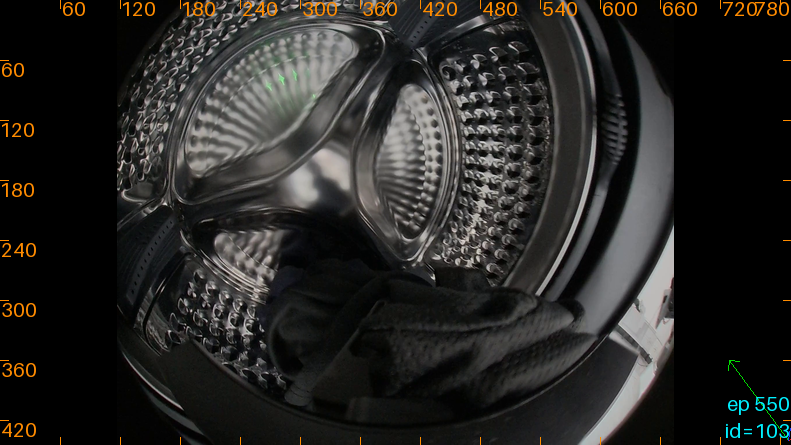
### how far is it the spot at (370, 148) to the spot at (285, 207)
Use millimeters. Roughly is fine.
131

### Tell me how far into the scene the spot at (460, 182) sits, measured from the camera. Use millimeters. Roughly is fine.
289

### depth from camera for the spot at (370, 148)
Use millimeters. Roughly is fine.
182

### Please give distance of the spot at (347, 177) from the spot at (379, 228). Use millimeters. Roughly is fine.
101

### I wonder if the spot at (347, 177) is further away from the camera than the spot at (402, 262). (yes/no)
no

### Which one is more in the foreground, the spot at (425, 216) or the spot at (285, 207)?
spot at (285, 207)

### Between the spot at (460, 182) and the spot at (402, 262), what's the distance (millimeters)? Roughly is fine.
204

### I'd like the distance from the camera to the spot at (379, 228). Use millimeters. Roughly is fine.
249

